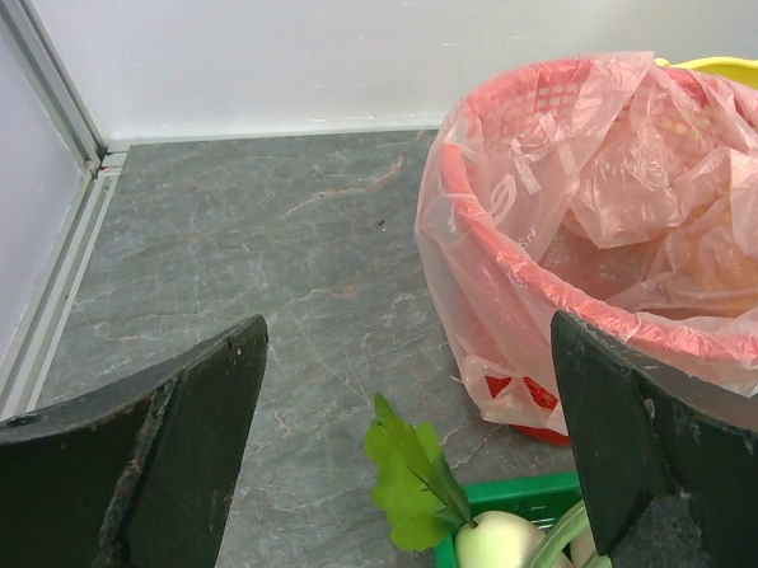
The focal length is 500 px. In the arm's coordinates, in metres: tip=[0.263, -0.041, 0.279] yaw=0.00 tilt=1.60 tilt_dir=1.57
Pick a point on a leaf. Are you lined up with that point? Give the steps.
Leaf: pixel (425, 503)
Where the gripper would land if it went straight down: (402, 495)
Offset right in the image ≈ 0.013 m
Offset up in the image ≈ 0.002 m
Image right, in the arm's axes = (cos(yaw), sin(yaw)) = (cos(0.00), sin(0.00)) = (1.000, 0.000)
Image up, in the arm's axes = (-sin(yaw), cos(yaw)) = (0.000, 1.000)
Move = offset right · image right + offset up · image up = 0.013 · (1.000, 0.000) + 0.002 · (0.000, 1.000) = (0.013, 0.002) m
Goal = tip + move = (0.263, -0.041) + (0.013, 0.002) = (0.276, -0.039) m
Length of the move = √(0.013² + 0.002²) = 0.013 m
Lined up (within 0.02 m)? 0.013 < 0.02, so yes
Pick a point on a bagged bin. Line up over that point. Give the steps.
Bagged bin: pixel (617, 189)
Where the gripper would land if it went straight down: (402, 495)
Offset right in the image ≈ 0.155 m
Offset up in the image ≈ 0.198 m
Image right, in the arm's axes = (cos(yaw), sin(yaw)) = (cos(0.00), sin(0.00)) = (1.000, 0.000)
Image up, in the arm's axes = (-sin(yaw), cos(yaw)) = (0.000, 1.000)
Move = offset right · image right + offset up · image up = 0.155 · (1.000, 0.000) + 0.198 · (0.000, 1.000) = (0.155, 0.198) m
Goal = tip + move = (0.263, -0.041) + (0.155, 0.198) = (0.418, 0.157) m
Length of the move = √(0.155² + 0.198²) = 0.251 m
Lined up before moving (within 0.02 m)? 0.251 ≥ 0.02, so no
